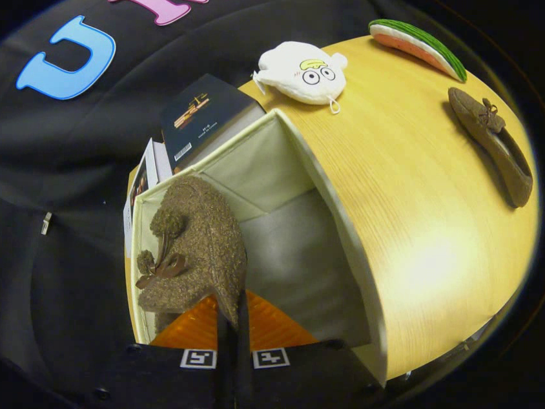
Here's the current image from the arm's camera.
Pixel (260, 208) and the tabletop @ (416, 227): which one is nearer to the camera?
Pretty sure it's the tabletop @ (416, 227).
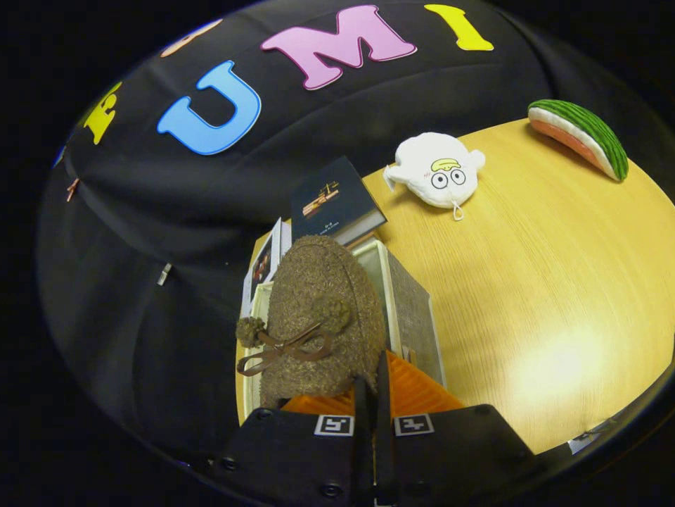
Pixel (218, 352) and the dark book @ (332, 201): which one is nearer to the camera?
Pretty sure it's the dark book @ (332, 201).
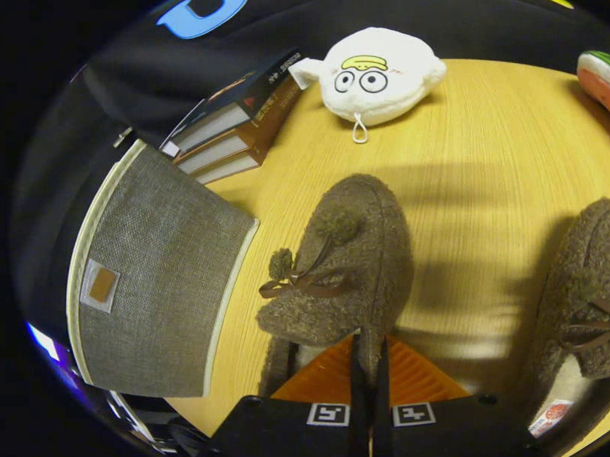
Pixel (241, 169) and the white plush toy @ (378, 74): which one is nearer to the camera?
Pretty sure it's the white plush toy @ (378, 74).
